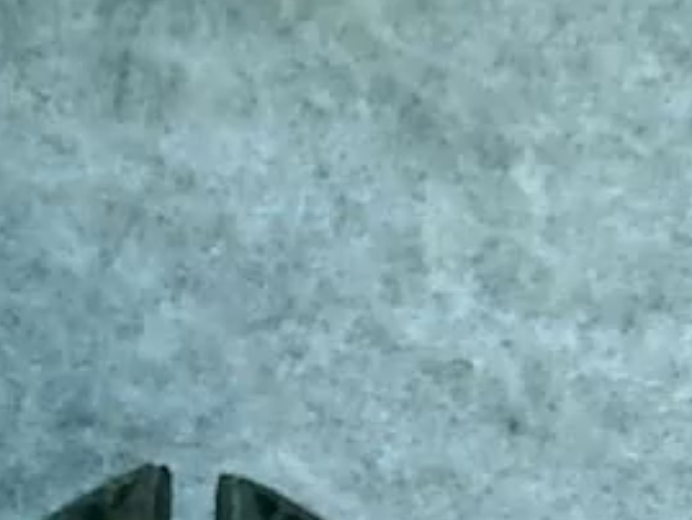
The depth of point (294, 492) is 5 in.
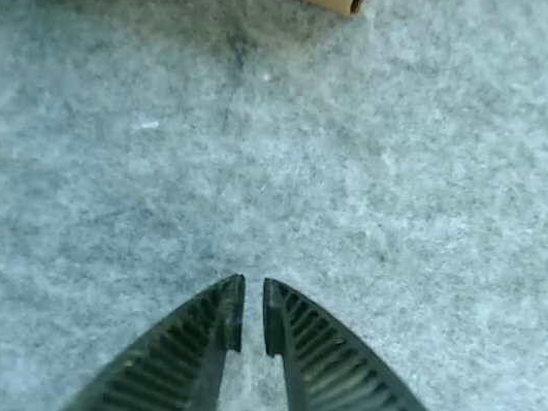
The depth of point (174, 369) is 4 in.
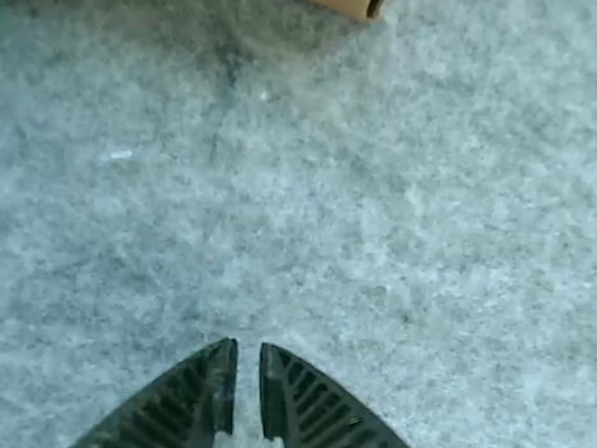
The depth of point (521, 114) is 6 in.
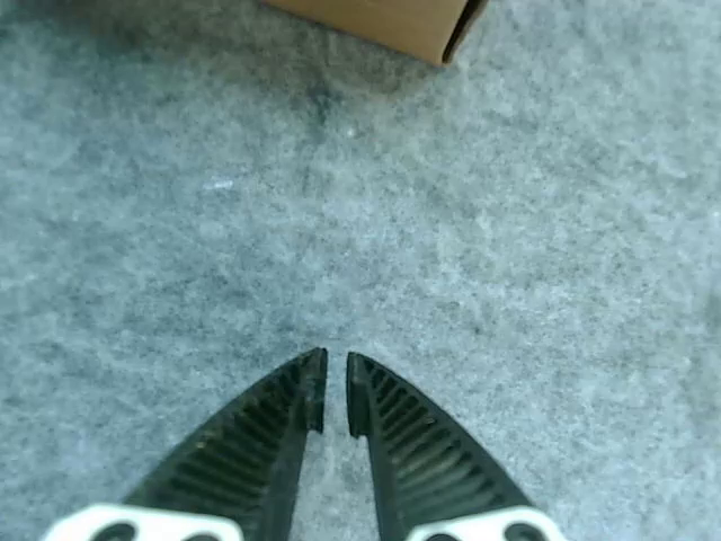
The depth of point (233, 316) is 5 in.
